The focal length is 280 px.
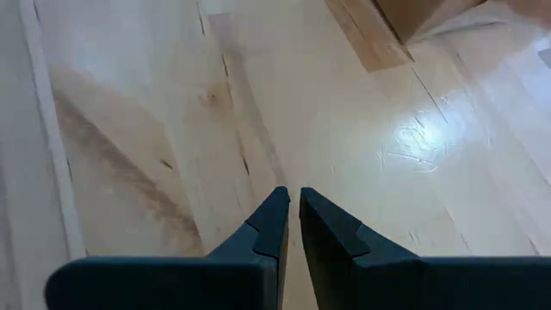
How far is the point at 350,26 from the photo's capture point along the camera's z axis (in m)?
0.201

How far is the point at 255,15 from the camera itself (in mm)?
178

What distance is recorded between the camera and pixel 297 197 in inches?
5.63

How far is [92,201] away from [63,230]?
1.5cm

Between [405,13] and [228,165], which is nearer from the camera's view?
[228,165]

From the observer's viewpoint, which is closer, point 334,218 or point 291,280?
point 334,218

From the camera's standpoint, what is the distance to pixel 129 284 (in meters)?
0.034

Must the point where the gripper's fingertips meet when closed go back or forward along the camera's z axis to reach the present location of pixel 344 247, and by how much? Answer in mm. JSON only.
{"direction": "back", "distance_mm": 47}

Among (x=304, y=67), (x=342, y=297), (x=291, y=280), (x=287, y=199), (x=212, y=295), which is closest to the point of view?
(x=212, y=295)

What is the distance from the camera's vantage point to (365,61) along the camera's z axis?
0.635 ft

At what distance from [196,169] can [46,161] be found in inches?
2.45

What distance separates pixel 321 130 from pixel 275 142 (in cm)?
3.0

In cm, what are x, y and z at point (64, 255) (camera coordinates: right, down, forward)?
(-8.3, 3.9, 10.8)

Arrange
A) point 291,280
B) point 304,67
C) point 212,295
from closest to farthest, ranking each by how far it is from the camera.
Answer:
point 212,295 → point 291,280 → point 304,67

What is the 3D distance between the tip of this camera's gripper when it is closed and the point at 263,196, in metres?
0.034

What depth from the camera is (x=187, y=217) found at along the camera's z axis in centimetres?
12.6

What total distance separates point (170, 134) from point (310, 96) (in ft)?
0.273

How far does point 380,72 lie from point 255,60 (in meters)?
0.090

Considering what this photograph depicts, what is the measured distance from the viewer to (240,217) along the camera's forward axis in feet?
0.433

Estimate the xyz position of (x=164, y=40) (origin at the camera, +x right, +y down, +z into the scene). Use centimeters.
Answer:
(-6.2, -6.4, 15.5)

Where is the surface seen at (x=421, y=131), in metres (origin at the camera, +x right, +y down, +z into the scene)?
(0.097, -0.016, 0.185)

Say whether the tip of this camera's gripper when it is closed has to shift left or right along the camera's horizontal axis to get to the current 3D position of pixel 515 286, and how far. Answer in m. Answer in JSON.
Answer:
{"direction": "right", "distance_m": 0.020}

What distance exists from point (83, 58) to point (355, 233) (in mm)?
151

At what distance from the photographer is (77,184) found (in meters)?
0.119

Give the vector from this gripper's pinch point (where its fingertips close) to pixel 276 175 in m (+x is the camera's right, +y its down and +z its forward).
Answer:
(-0.011, -0.009, 0.036)

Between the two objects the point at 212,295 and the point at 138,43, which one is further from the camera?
the point at 138,43

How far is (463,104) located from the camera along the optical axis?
20.5 cm
